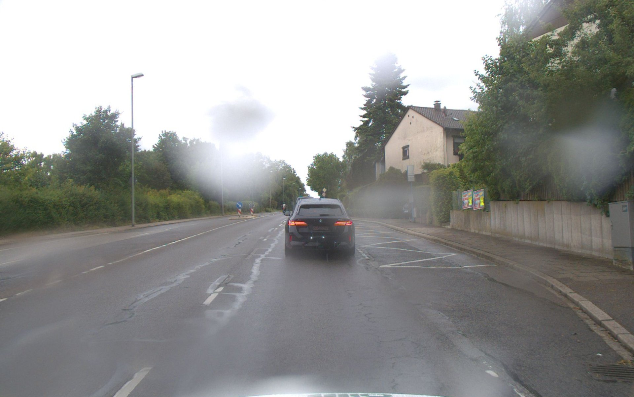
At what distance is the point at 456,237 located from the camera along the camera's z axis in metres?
18.8

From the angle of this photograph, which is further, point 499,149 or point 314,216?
point 499,149

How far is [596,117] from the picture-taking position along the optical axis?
11.2 metres

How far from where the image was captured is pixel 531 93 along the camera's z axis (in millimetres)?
14279

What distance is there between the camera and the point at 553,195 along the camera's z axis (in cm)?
1460

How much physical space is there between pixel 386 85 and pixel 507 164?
4725cm

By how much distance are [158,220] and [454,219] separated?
32478 mm

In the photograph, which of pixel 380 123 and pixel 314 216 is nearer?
pixel 314 216

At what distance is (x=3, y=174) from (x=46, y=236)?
3.71 metres

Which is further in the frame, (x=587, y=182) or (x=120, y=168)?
(x=120, y=168)

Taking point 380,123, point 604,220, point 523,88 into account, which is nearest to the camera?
point 604,220

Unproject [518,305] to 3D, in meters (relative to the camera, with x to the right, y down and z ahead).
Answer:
(2.70, 1.45, 7.35)

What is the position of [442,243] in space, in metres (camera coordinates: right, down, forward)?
(4.09, 1.56, 18.04)

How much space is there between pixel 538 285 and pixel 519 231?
8399 mm

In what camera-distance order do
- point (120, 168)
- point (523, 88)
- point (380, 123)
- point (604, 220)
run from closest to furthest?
point (604, 220), point (523, 88), point (120, 168), point (380, 123)

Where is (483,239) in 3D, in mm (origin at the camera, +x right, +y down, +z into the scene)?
(5273, 1362, 17373)

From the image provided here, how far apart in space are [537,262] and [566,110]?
16.5 feet

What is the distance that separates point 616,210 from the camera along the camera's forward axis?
10543 millimetres

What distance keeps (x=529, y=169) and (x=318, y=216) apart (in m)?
6.12

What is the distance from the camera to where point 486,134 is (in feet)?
54.6

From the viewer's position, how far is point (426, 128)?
46.5 metres

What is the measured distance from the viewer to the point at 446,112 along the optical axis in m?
49.8

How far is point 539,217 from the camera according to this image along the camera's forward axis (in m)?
15.5
